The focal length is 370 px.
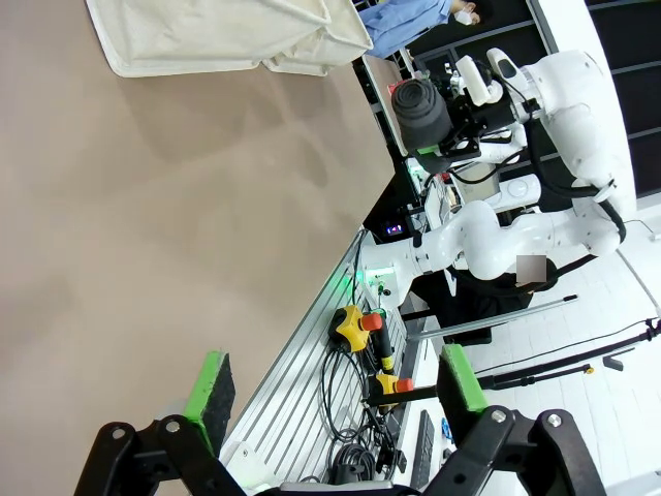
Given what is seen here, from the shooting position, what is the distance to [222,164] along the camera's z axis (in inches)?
15.32

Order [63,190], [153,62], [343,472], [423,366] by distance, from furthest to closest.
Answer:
[423,366] > [343,472] > [153,62] > [63,190]

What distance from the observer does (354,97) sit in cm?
94.2

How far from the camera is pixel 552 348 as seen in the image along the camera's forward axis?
96.45 inches

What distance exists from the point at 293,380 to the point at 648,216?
174.35 inches

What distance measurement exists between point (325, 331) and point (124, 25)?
2.227 ft

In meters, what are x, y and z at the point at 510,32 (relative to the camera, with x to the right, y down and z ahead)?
(2.135, -2.615, 3.523)

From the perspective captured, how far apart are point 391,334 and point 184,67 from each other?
95.7 centimetres

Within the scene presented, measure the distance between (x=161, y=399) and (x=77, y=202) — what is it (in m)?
0.158

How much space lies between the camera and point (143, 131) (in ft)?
0.967

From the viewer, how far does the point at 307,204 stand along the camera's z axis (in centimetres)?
54.2

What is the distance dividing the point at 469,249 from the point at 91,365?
33.48 inches

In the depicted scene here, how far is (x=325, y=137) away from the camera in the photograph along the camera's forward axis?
0.678m

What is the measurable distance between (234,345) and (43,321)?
183mm

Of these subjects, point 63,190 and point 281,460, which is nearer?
point 63,190

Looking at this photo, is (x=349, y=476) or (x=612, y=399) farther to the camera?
(x=612, y=399)

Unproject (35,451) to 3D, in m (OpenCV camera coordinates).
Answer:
(-0.175, 0.117, 0.149)

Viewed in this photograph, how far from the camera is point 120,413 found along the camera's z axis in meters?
0.213

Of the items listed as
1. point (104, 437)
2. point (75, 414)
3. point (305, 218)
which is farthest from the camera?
point (305, 218)

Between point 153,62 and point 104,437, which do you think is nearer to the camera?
point 104,437

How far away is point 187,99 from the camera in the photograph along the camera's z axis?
1.170ft

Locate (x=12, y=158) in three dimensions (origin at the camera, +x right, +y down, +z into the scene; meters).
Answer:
(-0.212, -0.064, 0.179)

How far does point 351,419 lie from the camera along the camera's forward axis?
77.9 centimetres
